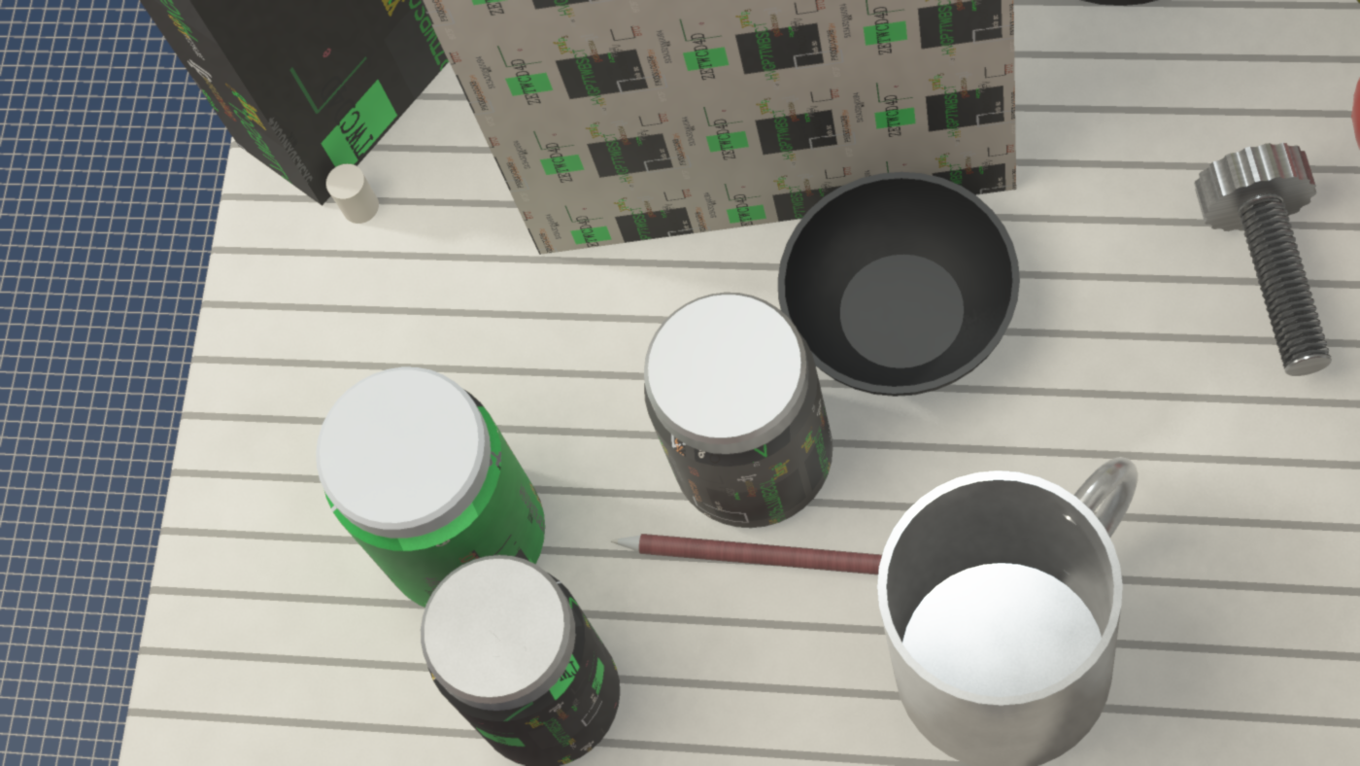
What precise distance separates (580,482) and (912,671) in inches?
8.38

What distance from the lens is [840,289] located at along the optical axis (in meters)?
1.021

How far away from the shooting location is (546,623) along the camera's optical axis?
875 mm

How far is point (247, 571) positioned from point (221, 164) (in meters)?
1.129

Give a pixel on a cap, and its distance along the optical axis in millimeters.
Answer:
[353,193], 1048 millimeters

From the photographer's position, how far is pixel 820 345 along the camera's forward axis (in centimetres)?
100.1

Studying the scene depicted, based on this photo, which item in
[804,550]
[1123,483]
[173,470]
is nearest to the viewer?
[1123,483]

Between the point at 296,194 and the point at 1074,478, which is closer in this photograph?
the point at 1074,478

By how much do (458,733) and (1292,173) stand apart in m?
0.416

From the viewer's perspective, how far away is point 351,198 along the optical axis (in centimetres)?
104.9

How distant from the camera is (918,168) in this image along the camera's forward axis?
1005 millimetres

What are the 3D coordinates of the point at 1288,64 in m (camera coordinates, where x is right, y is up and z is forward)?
(0.269, 0.140, 1.037)

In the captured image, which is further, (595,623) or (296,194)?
(296,194)

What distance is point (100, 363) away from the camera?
203.4 cm

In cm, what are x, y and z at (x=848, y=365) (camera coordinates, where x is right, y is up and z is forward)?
(7.2, 0.8, 100.1)

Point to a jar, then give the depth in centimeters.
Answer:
(425,479), 89.6 centimeters

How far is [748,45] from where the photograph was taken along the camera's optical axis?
89.7 cm

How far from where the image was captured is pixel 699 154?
97.6 centimetres

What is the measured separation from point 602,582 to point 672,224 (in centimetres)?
16.3
